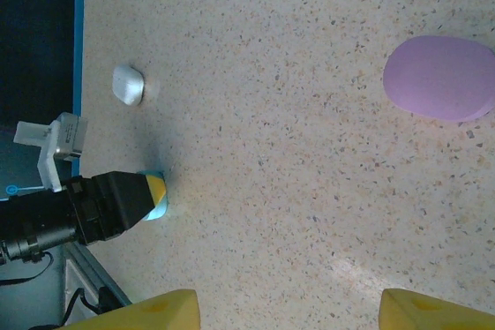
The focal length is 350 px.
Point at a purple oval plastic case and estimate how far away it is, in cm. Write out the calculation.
Location: (446, 78)
Edge pixels: (436, 117), (452, 37)
Apparent span = √((452 - 436)² + (117 - 37)²) = 82 px
Physical span ≈ 3.9 cm
Depth = focal length × physical span / apparent span = 350 × 3.9 / 82 = 16.6 cm
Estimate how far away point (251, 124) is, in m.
0.307
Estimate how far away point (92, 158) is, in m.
0.578
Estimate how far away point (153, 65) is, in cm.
41.6
